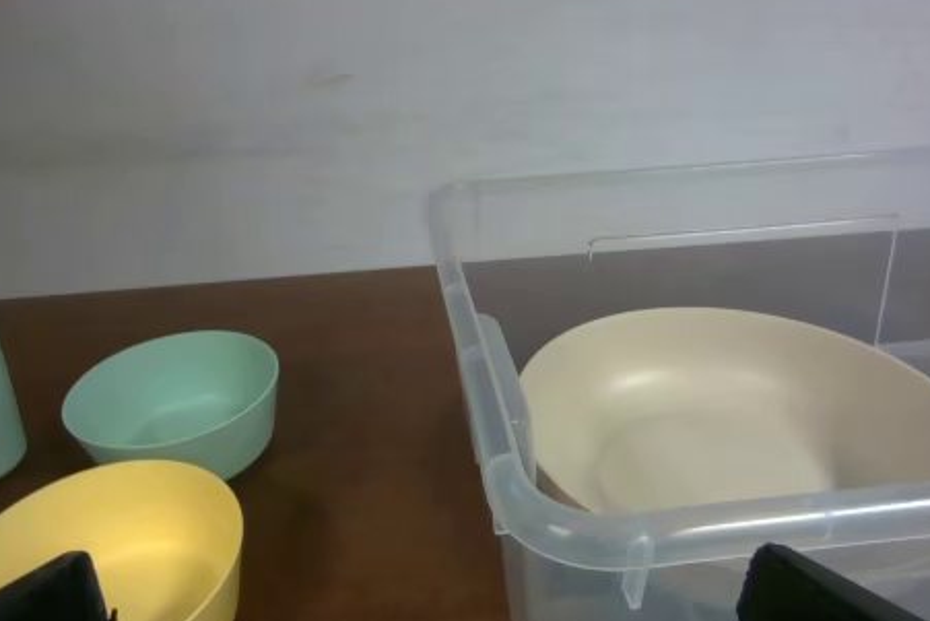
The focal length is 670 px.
For the container seen at (x=912, y=246) and the teal bowl seen at (x=174, y=401), the object closer to the fingertips of the gripper is the teal bowl.
The container seen at (x=912, y=246) sits, compared with the yellow bowl seen at (x=147, y=512), to the right in the photo.
